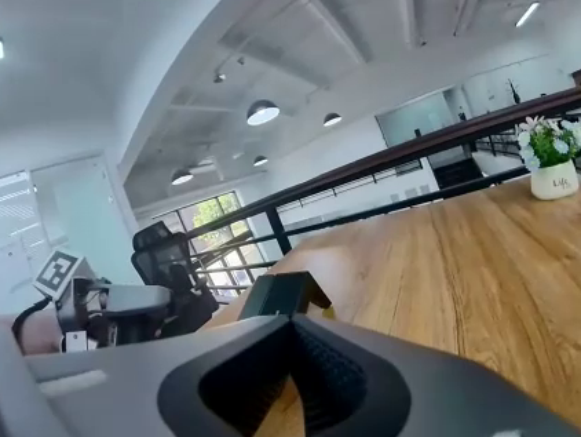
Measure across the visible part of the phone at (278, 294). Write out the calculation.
Actual span ≈ 14.1 cm
Edge pixels: (246, 297), (322, 291)
Span in the image = √((322 - 246)² + (297 - 291)²) = 76 px
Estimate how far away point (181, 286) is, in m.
1.555
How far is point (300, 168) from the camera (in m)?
6.273
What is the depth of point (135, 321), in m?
0.209
